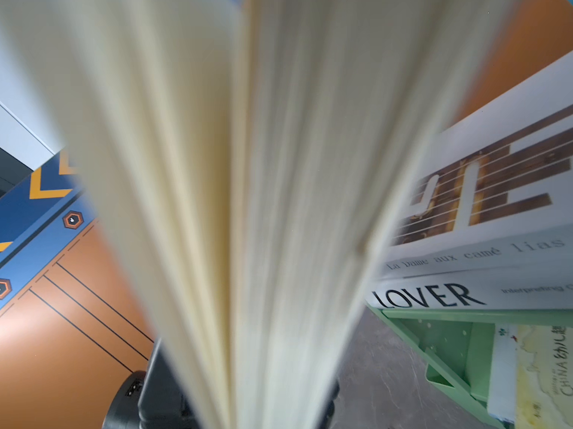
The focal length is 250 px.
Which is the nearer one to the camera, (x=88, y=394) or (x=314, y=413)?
(x=314, y=413)

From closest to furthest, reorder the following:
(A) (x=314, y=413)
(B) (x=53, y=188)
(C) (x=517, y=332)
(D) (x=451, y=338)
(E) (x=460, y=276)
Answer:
(A) (x=314, y=413), (E) (x=460, y=276), (C) (x=517, y=332), (D) (x=451, y=338), (B) (x=53, y=188)

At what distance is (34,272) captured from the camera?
0.55 metres

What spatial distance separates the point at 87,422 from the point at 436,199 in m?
0.80

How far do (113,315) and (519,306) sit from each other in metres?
0.74

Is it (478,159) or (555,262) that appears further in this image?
(478,159)

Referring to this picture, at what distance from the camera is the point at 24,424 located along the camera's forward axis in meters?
0.50

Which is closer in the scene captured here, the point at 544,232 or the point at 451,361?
the point at 544,232

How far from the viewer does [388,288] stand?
26.3 centimetres

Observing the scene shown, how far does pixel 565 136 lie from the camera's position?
0.561ft

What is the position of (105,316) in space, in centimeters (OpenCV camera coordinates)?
(-44.9, 23.7, 59.4)

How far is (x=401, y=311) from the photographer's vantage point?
11.00 inches

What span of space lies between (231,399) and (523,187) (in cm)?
20.5

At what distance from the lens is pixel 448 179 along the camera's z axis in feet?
0.79

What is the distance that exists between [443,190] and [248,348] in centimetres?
23.9

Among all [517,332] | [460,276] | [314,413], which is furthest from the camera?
[517,332]

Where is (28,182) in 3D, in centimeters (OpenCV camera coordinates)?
(-64.7, -7.5, 57.7)

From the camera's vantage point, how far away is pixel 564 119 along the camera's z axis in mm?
179

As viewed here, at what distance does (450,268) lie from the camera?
8.09 inches

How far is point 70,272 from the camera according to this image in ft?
1.91

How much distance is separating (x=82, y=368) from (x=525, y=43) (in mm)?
1002

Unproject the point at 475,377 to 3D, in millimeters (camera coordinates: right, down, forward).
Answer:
(230, 187, 332)

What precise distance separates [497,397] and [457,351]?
0.06 metres
